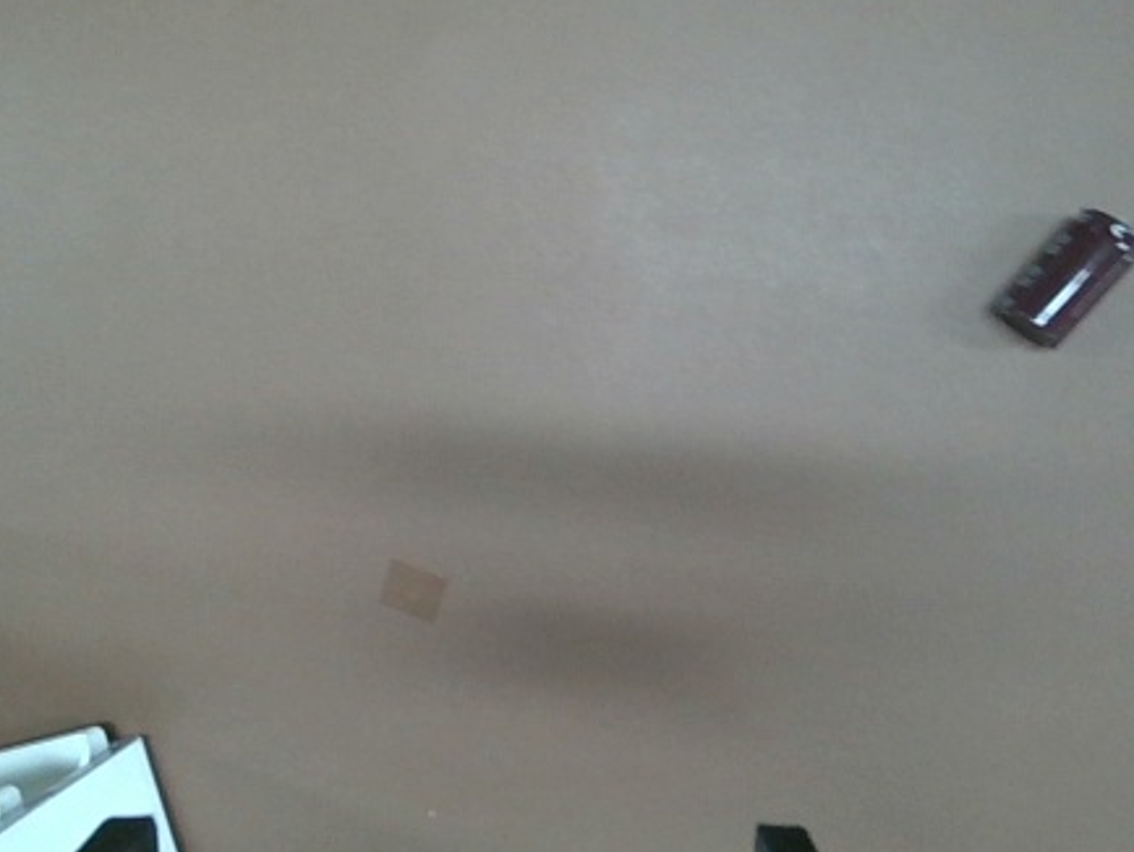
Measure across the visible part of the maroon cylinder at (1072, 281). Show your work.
Physical span ≈ 3.0 cm
Edge pixels: (1040, 251), (1096, 303)
Span in pixels = √((1096 − 1040)² + (303 − 251)²) = 76 px
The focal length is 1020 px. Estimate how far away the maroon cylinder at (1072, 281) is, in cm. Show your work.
Depth = focal length × physical span ÷ span in pixels = 1020 × 3.0 ÷ 76 = 40.3 cm
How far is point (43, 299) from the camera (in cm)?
50.4
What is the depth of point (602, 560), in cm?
47.7
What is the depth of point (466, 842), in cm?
51.1
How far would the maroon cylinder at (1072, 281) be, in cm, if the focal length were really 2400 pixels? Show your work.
Depth = focal length × physical span ÷ span in pixels = 2400 × 3.0 ÷ 76 = 94.7 cm
